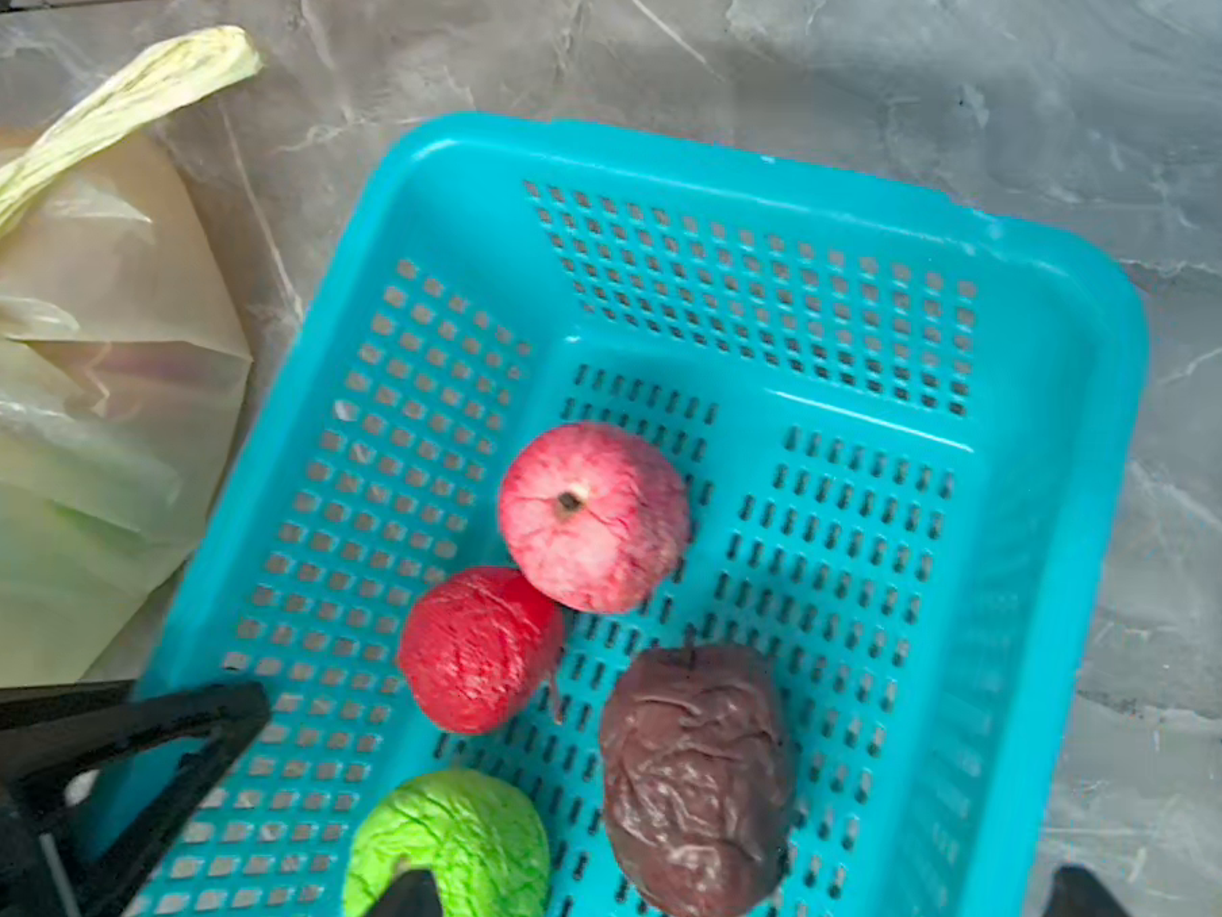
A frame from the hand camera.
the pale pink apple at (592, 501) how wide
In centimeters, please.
That'd be about 6.7 centimeters.

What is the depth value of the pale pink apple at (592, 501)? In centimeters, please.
32.2 centimeters or so.

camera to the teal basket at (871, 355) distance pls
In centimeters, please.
33.6 centimeters.

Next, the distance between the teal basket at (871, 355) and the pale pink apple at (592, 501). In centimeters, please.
Straight line: 11.2 centimeters.

